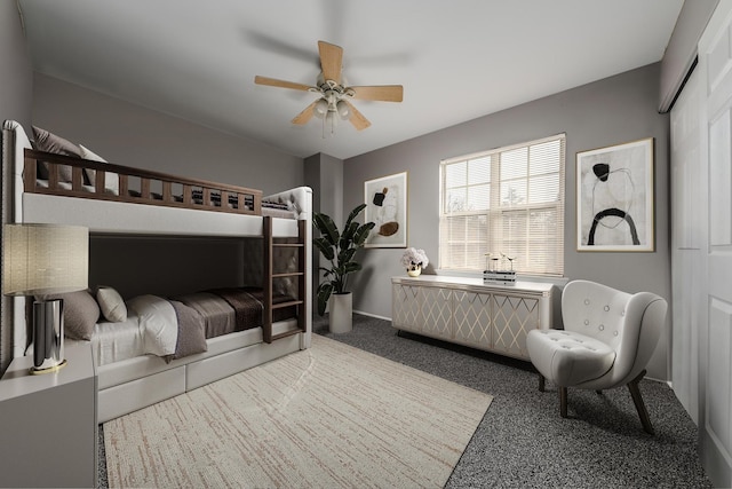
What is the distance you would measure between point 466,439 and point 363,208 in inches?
126

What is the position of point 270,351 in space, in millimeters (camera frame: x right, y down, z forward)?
(-937, 1043, 2529)

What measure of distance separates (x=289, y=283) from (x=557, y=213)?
2.96m

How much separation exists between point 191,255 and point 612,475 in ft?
13.5

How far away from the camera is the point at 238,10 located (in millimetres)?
1752

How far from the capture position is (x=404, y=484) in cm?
120

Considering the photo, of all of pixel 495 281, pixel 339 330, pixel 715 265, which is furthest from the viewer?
pixel 339 330

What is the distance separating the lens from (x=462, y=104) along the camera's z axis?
2.89 metres

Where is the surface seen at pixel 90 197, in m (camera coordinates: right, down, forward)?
(-1.71, -0.29, 1.61)

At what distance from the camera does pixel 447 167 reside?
11.5 feet

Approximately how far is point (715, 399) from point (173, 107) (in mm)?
4827

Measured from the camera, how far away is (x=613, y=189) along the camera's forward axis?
2350mm

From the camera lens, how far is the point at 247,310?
2412 mm

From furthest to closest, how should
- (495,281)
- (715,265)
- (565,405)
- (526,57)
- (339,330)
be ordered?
(339,330)
(495,281)
(526,57)
(565,405)
(715,265)

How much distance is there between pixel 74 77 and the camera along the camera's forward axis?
8.13ft

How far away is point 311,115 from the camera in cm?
253

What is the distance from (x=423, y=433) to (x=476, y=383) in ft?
2.74

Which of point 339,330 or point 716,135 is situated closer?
point 716,135

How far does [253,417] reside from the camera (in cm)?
168

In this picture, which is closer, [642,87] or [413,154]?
[642,87]

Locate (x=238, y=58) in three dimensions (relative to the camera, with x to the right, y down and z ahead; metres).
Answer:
(-1.09, -1.59, 2.21)

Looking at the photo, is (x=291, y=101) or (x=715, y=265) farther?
(x=291, y=101)

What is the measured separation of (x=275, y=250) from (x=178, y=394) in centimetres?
161
